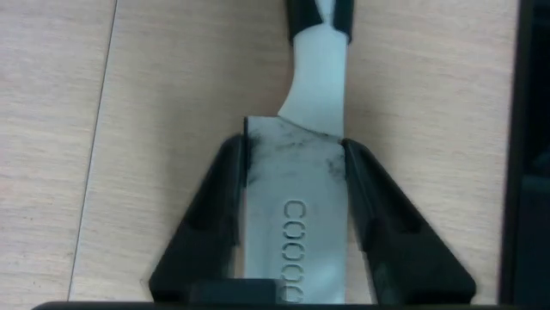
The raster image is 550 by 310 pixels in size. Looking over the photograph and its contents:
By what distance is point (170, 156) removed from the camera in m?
0.157

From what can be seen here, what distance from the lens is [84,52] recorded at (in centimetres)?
15.8

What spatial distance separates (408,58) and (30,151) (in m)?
0.214

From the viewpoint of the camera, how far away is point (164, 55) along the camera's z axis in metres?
0.160

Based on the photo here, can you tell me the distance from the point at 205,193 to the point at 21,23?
157mm

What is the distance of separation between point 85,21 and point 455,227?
24.0 centimetres

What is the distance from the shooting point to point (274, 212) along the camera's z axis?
11.8 centimetres

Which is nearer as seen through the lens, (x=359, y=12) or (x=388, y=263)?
(x=388, y=263)

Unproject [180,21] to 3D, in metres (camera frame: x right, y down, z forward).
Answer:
(-0.053, -0.076, 0.161)

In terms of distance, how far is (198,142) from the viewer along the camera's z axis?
6.24 inches

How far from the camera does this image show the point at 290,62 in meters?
0.160

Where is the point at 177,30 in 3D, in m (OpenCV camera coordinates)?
(-0.055, -0.070, 0.161)

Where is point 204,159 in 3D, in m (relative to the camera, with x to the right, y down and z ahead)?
(-0.039, 0.003, 0.158)

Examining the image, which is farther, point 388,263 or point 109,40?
point 109,40

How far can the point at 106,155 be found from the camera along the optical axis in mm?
155

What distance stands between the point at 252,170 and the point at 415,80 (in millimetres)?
108

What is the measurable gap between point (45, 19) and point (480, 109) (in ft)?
0.797

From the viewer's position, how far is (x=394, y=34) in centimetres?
15.9

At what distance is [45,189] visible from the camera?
15.1 cm

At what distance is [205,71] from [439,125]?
0.135 m

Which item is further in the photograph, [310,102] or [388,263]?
[310,102]
